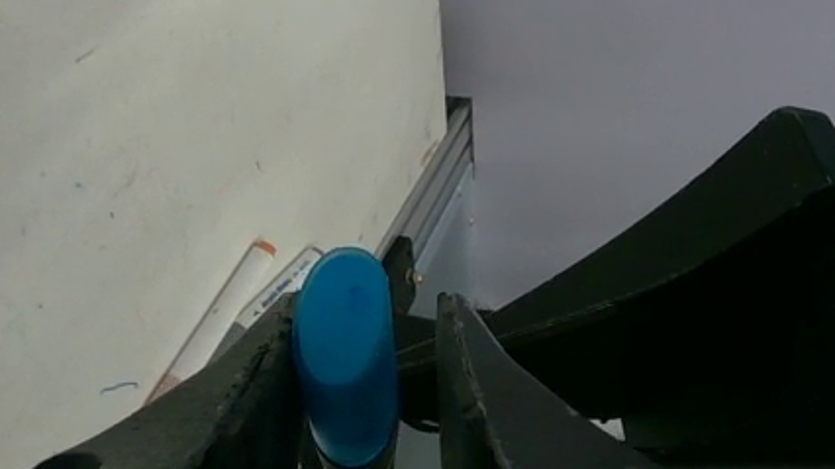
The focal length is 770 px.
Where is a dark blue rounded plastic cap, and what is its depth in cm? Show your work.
Pixel: (342, 330)
Endpoints: (297, 363), (394, 353)
Size in pixels = √((394 - 297)² + (363 - 353)²) = 98 px
True size ≈ 1.5 cm
Depth = focal length · true size / size in pixels = 770 · 1.5 / 98 = 11.8 cm
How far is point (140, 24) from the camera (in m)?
0.314
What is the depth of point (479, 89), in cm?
76.6
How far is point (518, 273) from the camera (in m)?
0.892
